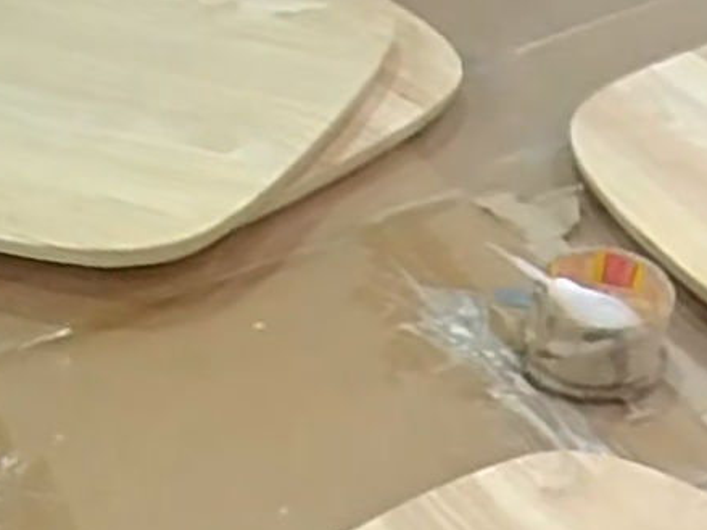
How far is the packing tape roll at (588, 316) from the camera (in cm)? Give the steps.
Edges: (521, 324), (671, 324)
True size ≈ 9.3 cm
Size in pixels = 671 - 521 = 150 px
Focal length ≈ 1160 px
Depth = focal length × true size / size in pixels = 1160 × 9.3 / 150 = 71.9 cm
